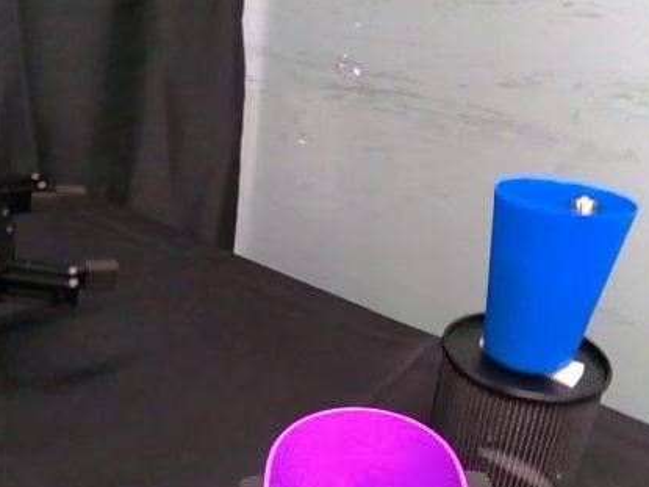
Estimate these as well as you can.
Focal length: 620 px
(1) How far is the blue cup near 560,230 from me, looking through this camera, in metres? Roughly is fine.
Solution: 0.25m
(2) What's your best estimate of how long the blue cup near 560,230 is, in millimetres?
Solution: 94mm
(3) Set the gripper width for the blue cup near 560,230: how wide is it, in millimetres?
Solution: 50mm
